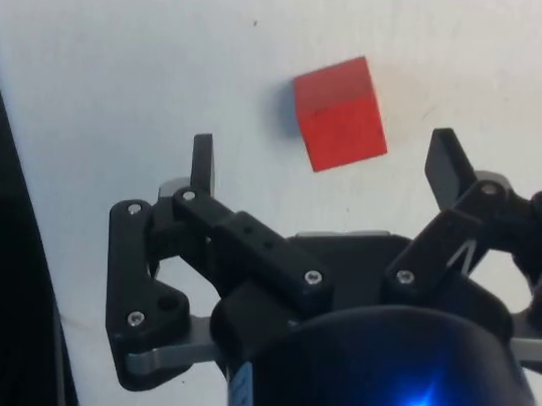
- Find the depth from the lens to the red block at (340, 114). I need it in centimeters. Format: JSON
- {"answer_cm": 38.0}
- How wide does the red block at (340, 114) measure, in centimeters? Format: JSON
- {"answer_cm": 4.9}
